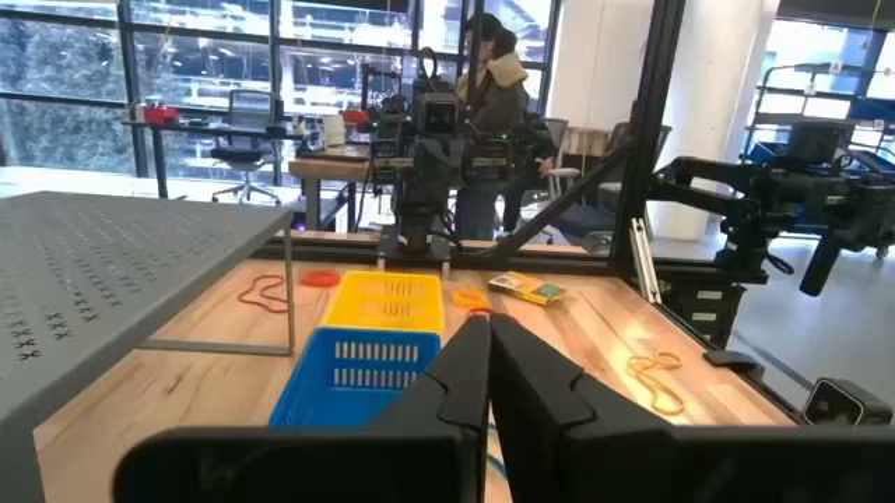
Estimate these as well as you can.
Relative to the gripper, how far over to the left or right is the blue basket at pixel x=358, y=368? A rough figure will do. Left 10 centimetres.
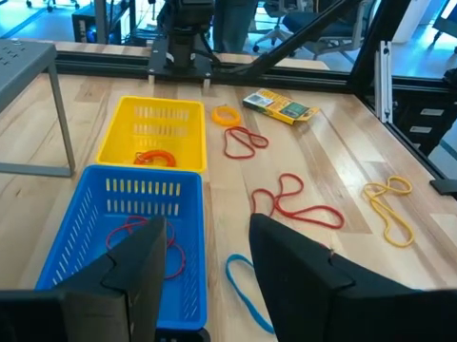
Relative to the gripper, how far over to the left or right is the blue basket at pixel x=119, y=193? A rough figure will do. Left 8 centimetres.
